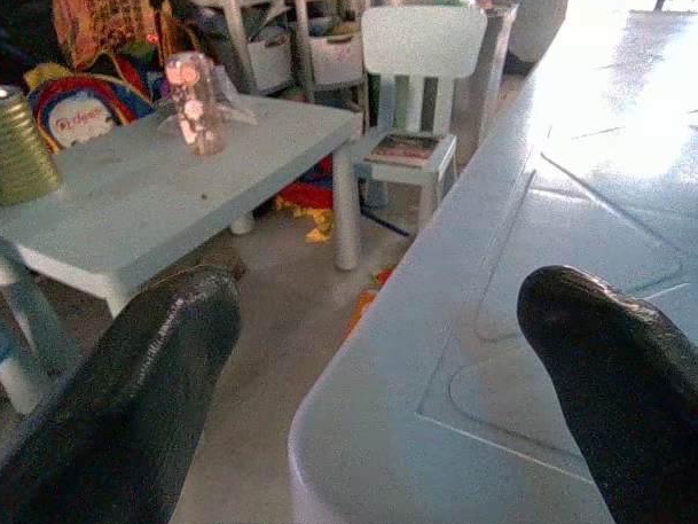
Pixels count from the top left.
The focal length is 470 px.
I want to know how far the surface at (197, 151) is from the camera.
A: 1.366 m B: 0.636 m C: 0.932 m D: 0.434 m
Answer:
C
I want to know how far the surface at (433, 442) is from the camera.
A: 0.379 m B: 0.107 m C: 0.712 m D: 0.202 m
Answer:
B
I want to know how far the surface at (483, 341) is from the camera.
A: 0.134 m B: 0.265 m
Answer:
A
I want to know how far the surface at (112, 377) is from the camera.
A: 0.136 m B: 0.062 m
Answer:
B
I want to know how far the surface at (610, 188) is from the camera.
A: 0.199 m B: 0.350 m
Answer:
A
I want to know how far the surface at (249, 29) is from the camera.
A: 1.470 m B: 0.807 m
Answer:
A
